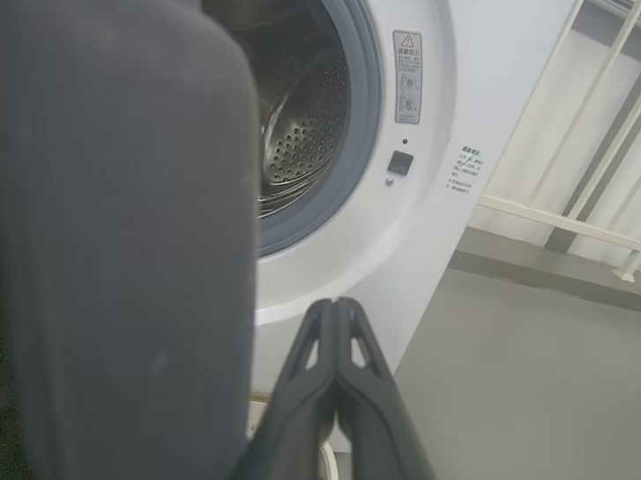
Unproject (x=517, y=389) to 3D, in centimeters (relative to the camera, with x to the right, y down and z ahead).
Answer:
(42.5, 32.6, 91.0)

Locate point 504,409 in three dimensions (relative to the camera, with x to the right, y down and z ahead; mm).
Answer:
(368, 339, 842)

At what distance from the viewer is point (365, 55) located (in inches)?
14.92

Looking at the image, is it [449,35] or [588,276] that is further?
[588,276]

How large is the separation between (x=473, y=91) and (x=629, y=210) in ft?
4.524

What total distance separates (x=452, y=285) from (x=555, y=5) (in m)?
0.991

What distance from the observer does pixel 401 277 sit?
48.3 centimetres

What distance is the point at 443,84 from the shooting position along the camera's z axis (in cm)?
39.5

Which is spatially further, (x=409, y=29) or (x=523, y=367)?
(x=523, y=367)

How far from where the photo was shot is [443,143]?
0.417 meters

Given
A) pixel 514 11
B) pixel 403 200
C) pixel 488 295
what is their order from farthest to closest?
pixel 488 295 > pixel 403 200 > pixel 514 11

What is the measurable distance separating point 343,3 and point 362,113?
94 millimetres

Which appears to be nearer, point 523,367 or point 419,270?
point 419,270

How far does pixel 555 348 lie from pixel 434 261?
2.785 feet

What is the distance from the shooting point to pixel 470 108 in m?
0.399

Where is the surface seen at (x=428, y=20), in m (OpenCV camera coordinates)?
(0.094, -0.192, 0.368)

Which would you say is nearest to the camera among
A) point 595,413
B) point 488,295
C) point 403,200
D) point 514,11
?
point 514,11

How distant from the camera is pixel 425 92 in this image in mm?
401

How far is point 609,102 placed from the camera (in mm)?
1278

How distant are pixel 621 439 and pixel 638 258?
909 mm

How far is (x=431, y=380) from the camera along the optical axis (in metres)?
0.860

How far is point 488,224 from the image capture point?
1587 millimetres

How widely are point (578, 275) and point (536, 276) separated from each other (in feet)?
0.563
